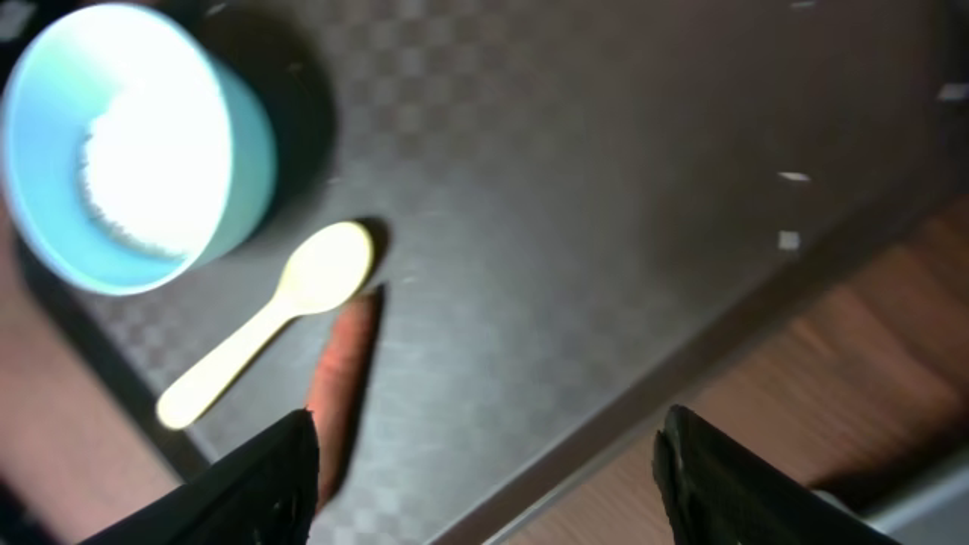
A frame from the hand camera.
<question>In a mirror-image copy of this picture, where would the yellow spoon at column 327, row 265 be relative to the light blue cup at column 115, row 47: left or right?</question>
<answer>left</answer>
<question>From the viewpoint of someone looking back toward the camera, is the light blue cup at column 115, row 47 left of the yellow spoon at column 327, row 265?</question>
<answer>no</answer>
